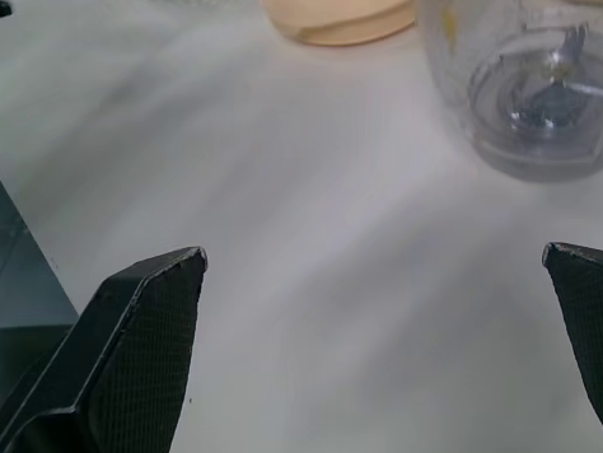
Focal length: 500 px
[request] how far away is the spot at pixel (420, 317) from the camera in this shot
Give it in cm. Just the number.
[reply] 19
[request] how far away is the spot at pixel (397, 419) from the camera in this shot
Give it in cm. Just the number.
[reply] 17
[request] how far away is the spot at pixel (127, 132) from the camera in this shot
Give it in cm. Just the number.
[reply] 32
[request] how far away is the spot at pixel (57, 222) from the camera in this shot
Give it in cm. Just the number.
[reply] 29
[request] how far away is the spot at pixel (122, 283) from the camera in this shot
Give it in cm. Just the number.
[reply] 8
